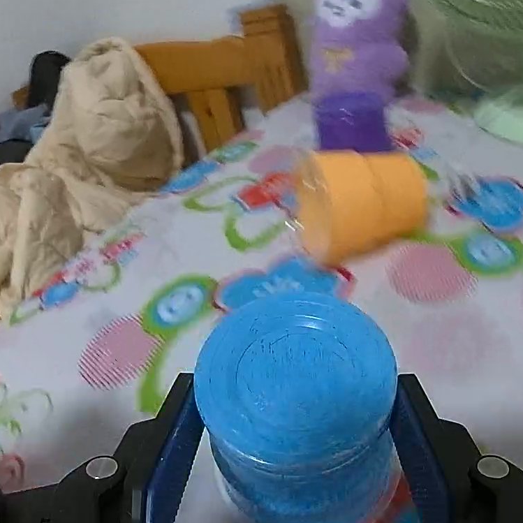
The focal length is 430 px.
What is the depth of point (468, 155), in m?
0.365
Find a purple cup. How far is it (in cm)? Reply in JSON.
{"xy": [348, 120], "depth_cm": 28.0}
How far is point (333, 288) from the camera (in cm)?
25.9
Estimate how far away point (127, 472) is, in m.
0.075
